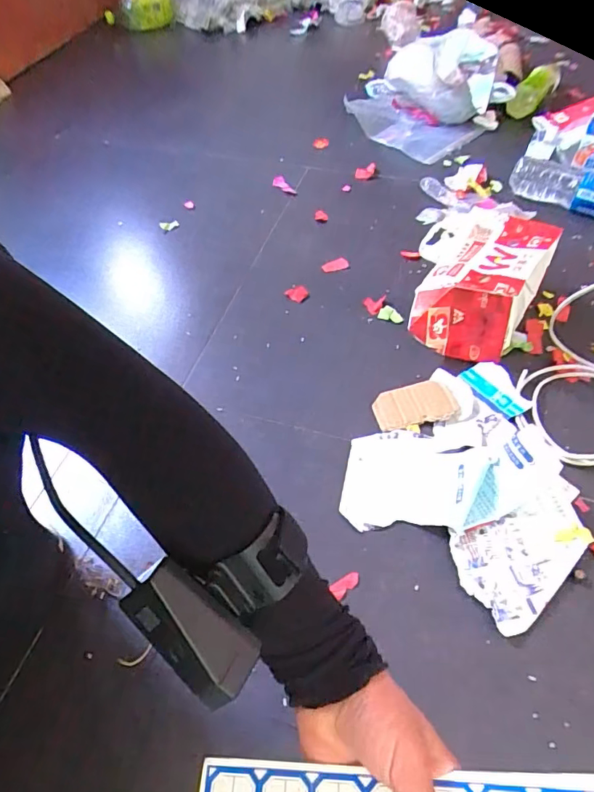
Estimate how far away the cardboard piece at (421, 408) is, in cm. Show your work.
Endpoints: (372, 413), (454, 397)
True size ≈ 10.5 cm
Apparent size = √((454 - 372)² + (413 - 397)²) = 84 px
Focal length ≈ 480 px
Depth = focal length × true size / apparent size = 480 × 10.5 / 84 = 60.0 cm
